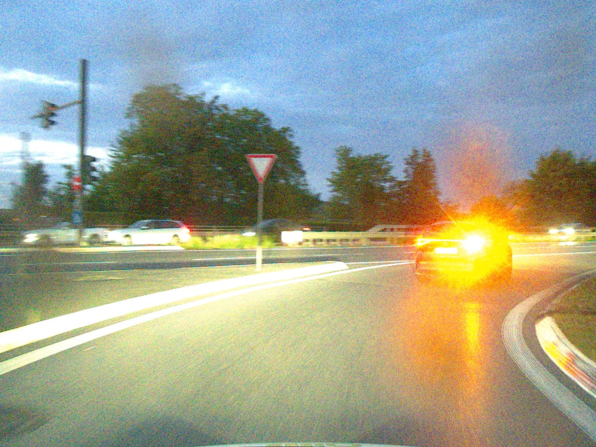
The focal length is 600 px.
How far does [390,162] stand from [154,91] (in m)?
36.5

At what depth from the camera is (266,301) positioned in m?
11.5

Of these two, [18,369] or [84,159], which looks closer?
[18,369]

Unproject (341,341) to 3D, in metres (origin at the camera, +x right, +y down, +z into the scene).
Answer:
(0.58, 1.49, 7.99)

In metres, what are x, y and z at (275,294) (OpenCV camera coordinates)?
(-0.48, 1.42, 12.61)

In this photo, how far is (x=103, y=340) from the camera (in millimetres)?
7395

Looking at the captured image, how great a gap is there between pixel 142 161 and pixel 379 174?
33.8m

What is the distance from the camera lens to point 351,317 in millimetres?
9931

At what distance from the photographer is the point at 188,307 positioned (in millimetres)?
10389

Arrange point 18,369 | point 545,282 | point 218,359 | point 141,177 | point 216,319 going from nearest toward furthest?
1. point 18,369
2. point 218,359
3. point 216,319
4. point 545,282
5. point 141,177

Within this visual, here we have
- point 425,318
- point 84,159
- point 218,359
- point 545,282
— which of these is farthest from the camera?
point 84,159

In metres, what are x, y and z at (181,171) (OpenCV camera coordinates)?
(-9.67, -4.16, 49.79)

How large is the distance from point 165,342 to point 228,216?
192ft

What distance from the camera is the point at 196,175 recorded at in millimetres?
48849

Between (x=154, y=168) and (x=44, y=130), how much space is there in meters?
23.5

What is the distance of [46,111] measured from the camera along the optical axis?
27.5 meters

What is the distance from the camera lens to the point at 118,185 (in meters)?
48.2

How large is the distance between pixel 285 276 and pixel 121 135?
4755cm

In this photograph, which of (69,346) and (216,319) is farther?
(216,319)

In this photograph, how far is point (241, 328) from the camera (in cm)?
866

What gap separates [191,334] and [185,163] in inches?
1690

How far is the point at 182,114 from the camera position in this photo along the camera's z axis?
5142 centimetres

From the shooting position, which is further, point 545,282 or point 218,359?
point 545,282
